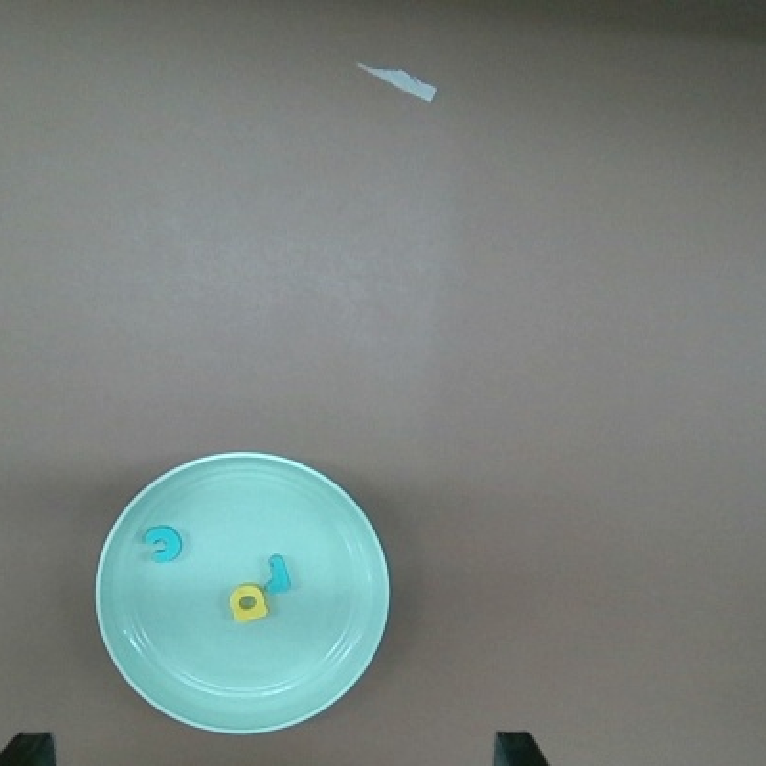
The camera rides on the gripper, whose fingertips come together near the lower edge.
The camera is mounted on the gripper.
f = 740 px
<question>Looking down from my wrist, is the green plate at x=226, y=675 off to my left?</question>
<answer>yes</answer>
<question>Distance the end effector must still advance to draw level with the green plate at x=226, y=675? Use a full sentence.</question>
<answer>To be level with the green plate at x=226, y=675, the gripper must still advance 35.7 cm.</answer>
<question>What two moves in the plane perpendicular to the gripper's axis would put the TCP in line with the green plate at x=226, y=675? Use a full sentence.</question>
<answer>The sideways and vertical offset from the gripper's axis to the green plate at x=226, y=675 is 6.0 cm left and 11.7 cm down.</answer>
